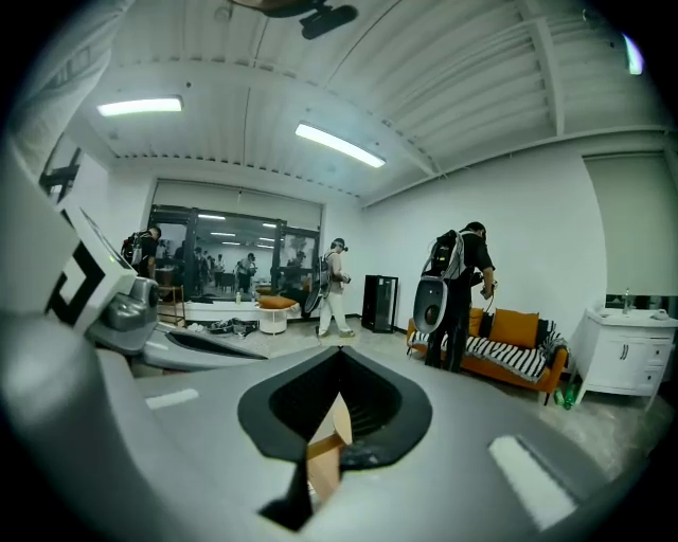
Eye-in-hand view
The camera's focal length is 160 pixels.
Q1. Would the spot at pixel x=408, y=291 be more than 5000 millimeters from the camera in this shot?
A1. No.

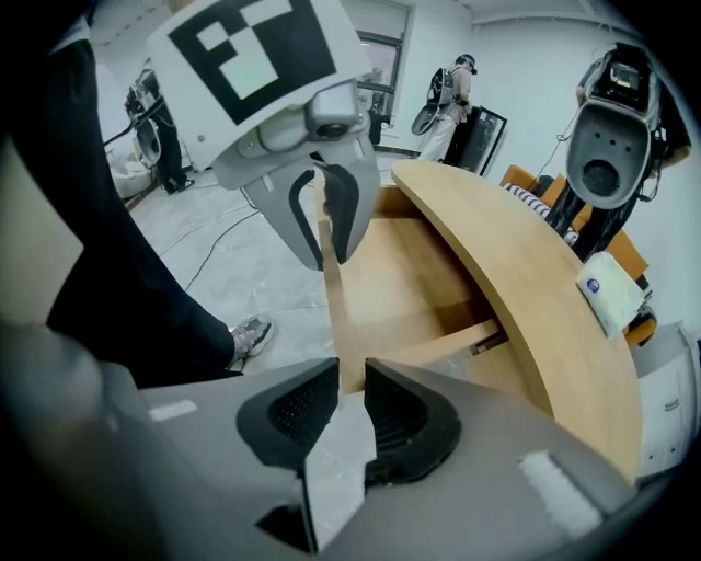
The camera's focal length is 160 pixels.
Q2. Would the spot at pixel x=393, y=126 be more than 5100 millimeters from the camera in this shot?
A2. No.

